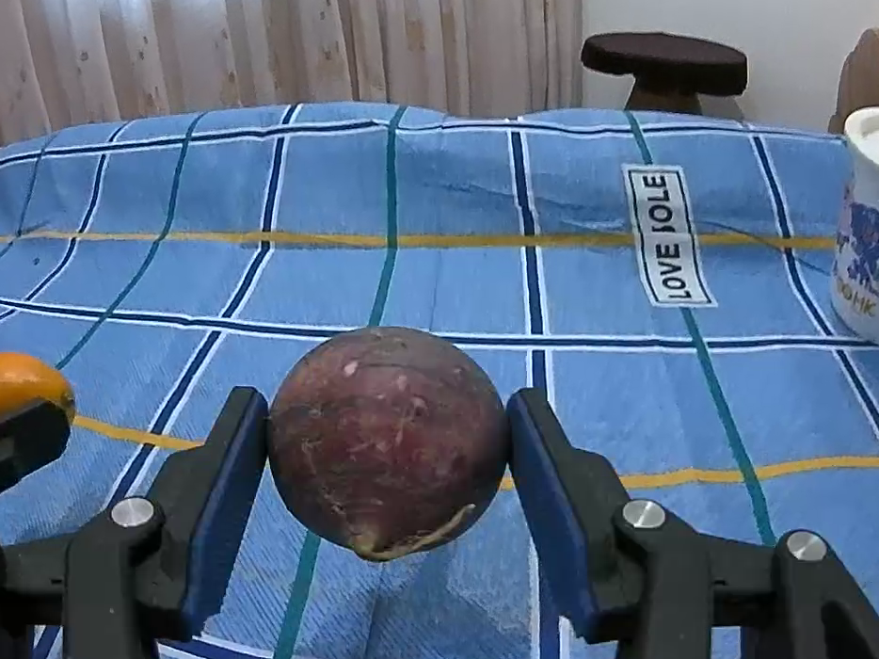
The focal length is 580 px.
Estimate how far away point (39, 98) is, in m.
0.945
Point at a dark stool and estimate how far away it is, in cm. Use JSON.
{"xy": [671, 68], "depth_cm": 164.4}
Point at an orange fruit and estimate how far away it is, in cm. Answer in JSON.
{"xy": [2, 382], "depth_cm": 13.9}
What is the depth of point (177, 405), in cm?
23.3
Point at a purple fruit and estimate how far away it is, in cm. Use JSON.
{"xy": [384, 428], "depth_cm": 9.8}
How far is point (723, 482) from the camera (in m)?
0.165
